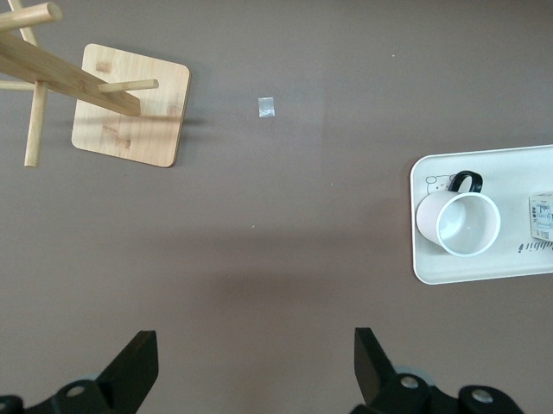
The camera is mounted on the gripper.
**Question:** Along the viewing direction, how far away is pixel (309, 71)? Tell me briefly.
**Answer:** It's 0.527 m away.

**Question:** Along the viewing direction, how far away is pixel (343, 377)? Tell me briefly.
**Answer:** It's 0.593 m away.

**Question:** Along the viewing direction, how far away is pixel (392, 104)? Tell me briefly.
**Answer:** It's 0.537 m away.

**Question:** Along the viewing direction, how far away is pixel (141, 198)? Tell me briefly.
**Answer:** It's 0.543 m away.

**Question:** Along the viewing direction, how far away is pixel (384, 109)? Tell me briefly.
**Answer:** It's 0.538 m away.

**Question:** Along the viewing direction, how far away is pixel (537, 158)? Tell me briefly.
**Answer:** It's 0.554 m away.

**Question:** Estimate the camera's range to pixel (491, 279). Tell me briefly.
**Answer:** 0.580 m from the camera.

